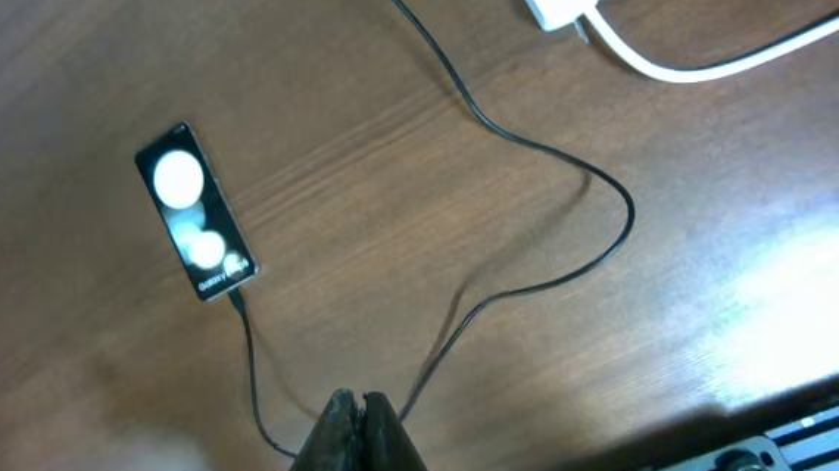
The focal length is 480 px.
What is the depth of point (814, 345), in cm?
34.2
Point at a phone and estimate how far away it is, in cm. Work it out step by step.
Location: (215, 255)
Edges: (159, 139), (231, 289)
Size in the image = √((231 - 159)² + (289 - 139)²) = 166 px
Physical size ≈ 16.5 cm
Distance from the camera = focal length · physical size / size in the image = 480 · 16.5 / 166 = 47.7 cm
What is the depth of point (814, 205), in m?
0.34
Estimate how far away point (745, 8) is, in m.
0.34
